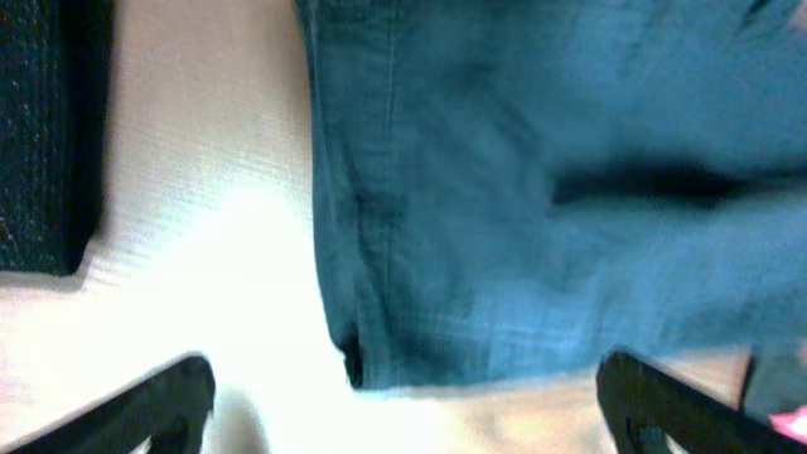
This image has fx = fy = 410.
Q: How much does the wrist need to advance for the fingertips to be even with the dark blue garment at (x=561, y=139)?
A: About 18.1 centimetres
Q: How far does the dark blue garment at (x=561, y=139) sit to either side of the jaws?
A: 9.7 centimetres to the right
